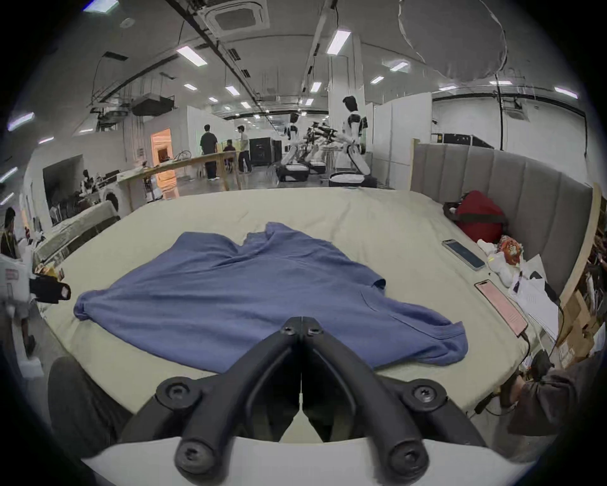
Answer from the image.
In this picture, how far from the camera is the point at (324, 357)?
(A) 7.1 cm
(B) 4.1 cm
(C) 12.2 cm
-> (A)
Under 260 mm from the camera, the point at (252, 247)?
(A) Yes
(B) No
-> (B)
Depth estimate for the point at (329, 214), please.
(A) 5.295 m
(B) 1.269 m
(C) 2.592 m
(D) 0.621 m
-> (D)
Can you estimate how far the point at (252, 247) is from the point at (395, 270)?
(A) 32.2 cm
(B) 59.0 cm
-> (A)
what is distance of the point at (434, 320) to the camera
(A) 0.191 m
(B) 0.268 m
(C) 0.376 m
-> (A)
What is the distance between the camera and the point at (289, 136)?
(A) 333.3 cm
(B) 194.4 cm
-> (A)
